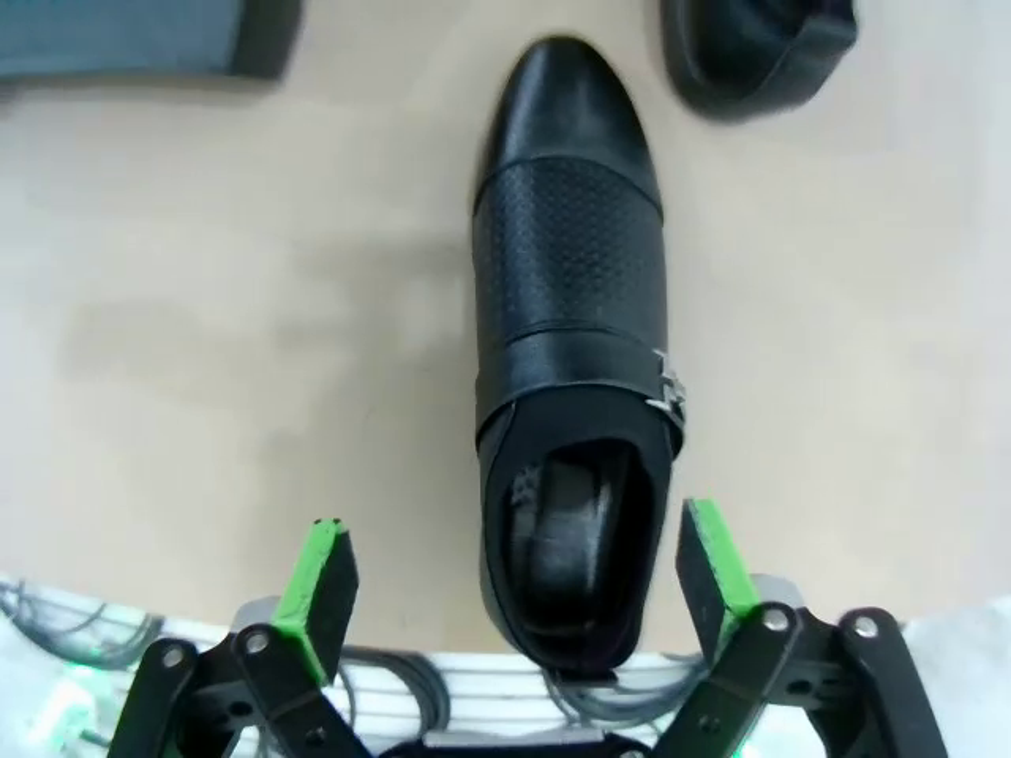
the buckled black shoe at (580, 417) real width: 6.8 centimetres
distance camera to the buckled black shoe at (580, 417): 18.4 centimetres
